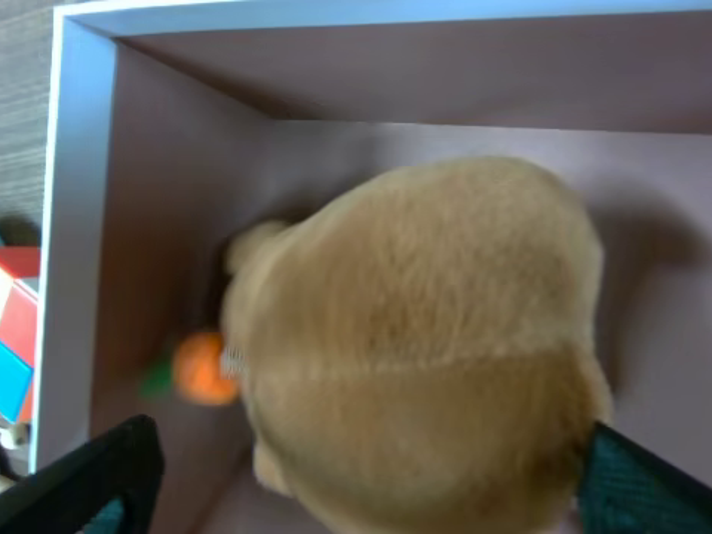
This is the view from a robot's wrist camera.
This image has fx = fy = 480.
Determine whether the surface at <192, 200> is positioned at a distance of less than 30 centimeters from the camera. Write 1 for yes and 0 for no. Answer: 1
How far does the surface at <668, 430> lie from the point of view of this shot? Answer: Roughly 14.3 centimeters.
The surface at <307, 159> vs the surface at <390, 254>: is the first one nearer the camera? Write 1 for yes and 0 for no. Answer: 0
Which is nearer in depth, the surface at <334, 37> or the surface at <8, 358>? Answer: The surface at <334, 37>.
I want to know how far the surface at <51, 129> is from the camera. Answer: Roughly 10.0 centimeters.
